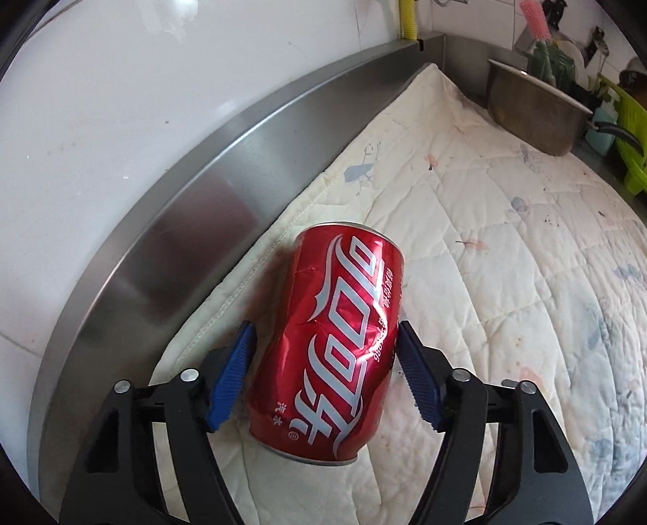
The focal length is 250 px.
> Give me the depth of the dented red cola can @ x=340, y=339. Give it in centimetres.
9.5 centimetres.
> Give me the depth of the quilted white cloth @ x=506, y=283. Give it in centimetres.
15.4 centimetres.
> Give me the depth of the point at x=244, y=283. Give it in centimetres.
12.8 centimetres.
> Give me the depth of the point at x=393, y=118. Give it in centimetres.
21.2 centimetres.
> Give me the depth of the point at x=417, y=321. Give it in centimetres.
15.4 centimetres.
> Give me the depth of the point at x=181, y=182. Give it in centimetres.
9.1 centimetres.
